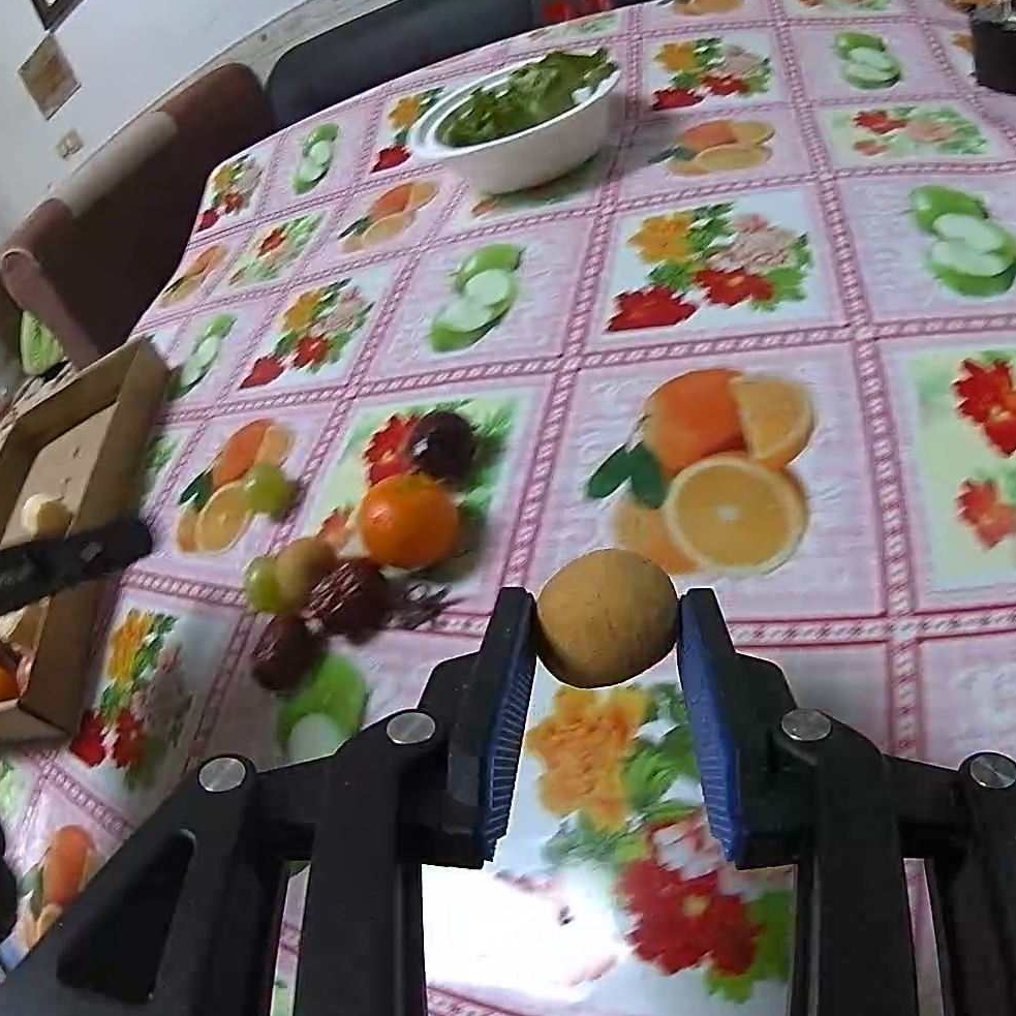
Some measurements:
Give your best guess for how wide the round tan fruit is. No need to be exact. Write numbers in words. one inch
